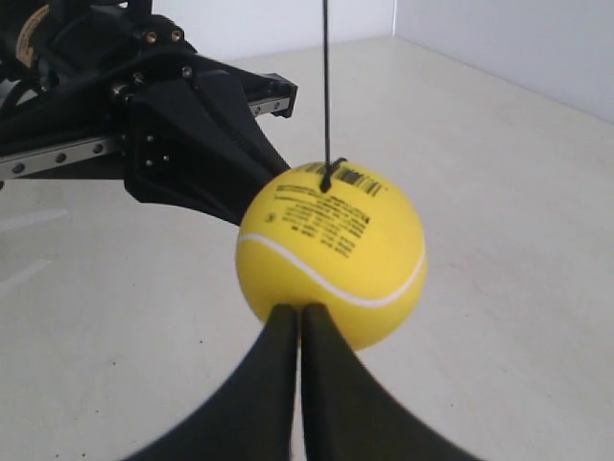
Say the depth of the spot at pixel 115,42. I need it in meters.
0.162 m.
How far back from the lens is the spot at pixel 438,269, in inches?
14.2 in.
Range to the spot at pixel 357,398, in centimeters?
7.6 cm.
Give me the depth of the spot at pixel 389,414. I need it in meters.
0.071 m.
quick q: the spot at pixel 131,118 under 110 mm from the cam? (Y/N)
N.
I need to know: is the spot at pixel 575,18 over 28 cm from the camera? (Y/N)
Y.
